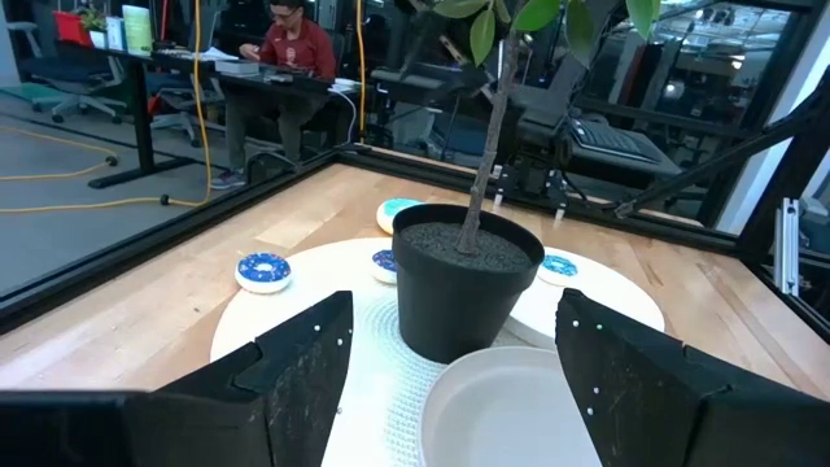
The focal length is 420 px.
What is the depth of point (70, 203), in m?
2.157
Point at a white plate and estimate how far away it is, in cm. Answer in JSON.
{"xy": [499, 417], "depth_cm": 29.6}
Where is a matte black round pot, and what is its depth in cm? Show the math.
Location: (457, 299)
Edges: (397, 283), (531, 283)
Apparent size = 531 - 397 = 134 px
Actual size ≈ 10.2 cm
Distance = focal length · actual size / apparent size = 420 · 10.2 / 134 = 32.0 cm
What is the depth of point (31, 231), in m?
1.869
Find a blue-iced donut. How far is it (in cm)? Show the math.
Location: (263, 270)
Edges: (235, 273), (291, 273)
Apparent size = 291 - 235 = 56 px
Actual size ≈ 4.9 cm
Distance = focal length · actual size / apparent size = 420 · 4.9 / 56 = 36.8 cm
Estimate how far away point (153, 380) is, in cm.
27.9
